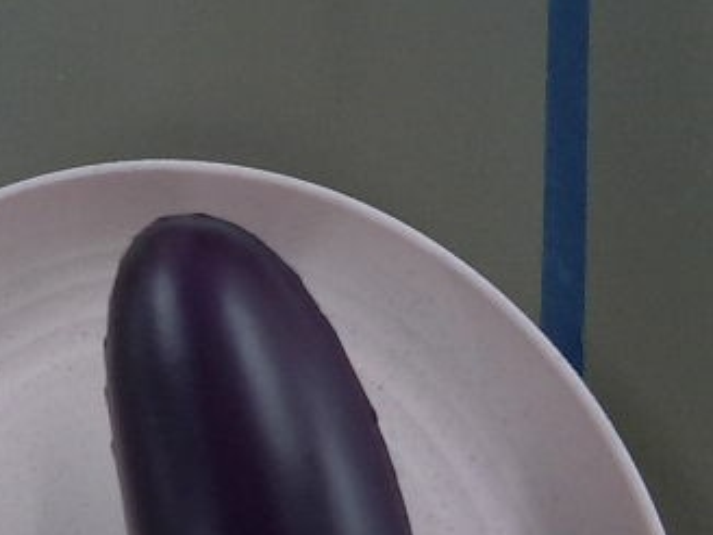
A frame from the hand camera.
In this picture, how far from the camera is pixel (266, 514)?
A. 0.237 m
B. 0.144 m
B.

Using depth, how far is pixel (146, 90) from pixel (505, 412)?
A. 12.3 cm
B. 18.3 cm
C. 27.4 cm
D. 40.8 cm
A.

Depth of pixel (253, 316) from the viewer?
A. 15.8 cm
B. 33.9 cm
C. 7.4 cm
A.

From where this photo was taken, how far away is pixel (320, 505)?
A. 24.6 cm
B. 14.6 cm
B.

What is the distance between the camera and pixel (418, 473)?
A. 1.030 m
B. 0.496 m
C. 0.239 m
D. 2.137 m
C.

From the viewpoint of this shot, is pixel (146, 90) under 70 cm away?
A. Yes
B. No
A.

